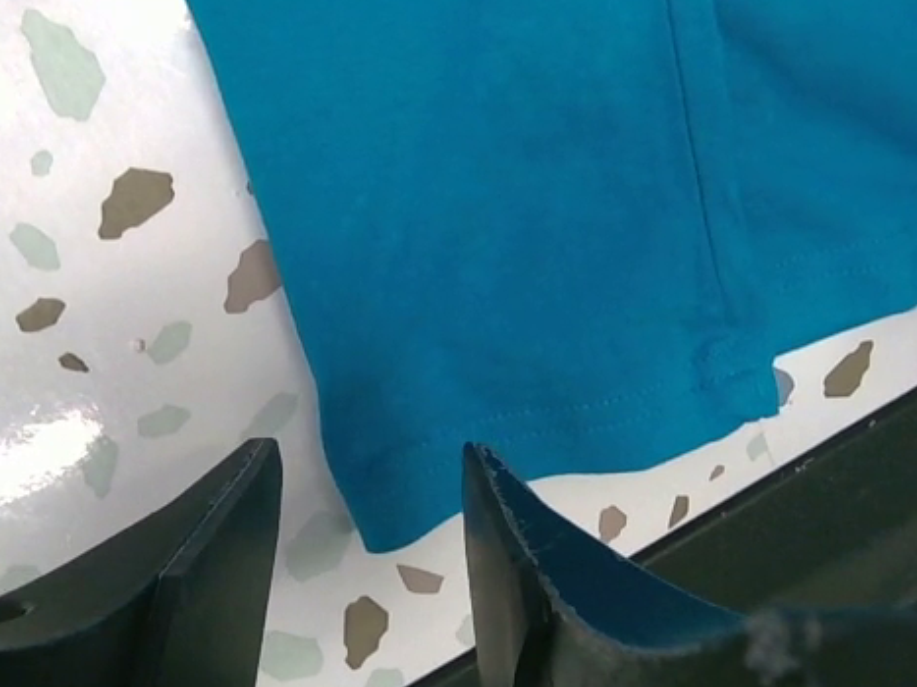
### Gripper needs to go left or right to reach the teal blue cloth t-shirt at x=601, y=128? Answer in JSON.
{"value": "right"}

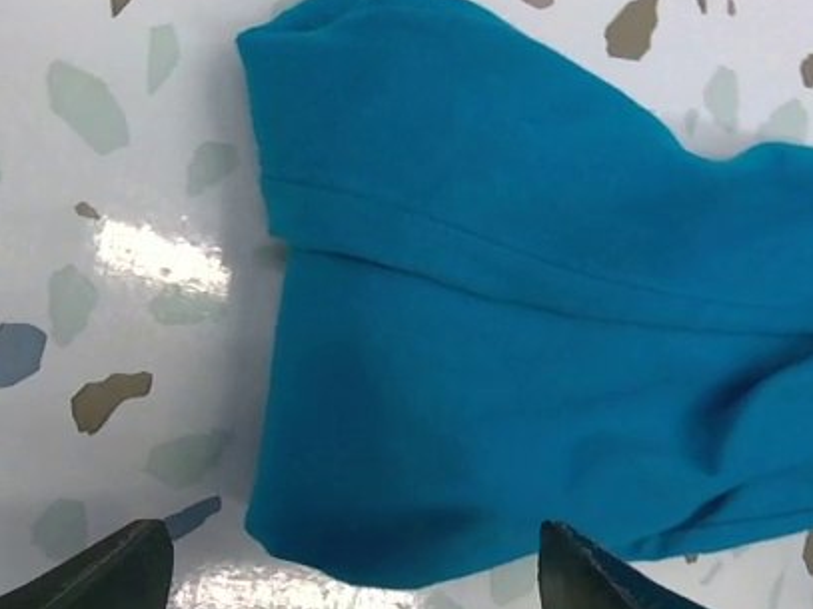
### Gripper needs to go left or right to reach the cloth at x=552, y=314? Answer in JSON.
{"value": "right"}

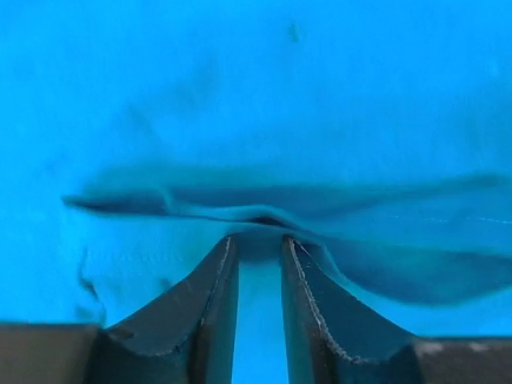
### Gripper needs to go left or right to reach the cloth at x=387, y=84? Answer in JSON.
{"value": "right"}

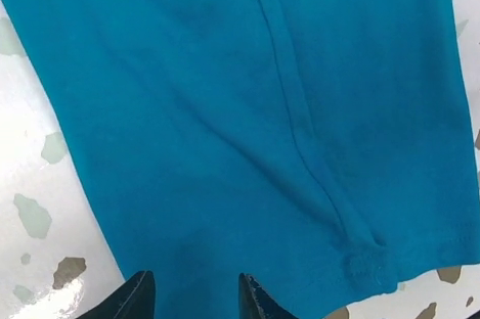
### Gripper needs to go left or right to reach the teal blue cloth t-shirt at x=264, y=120? Answer in JSON.
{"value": "right"}

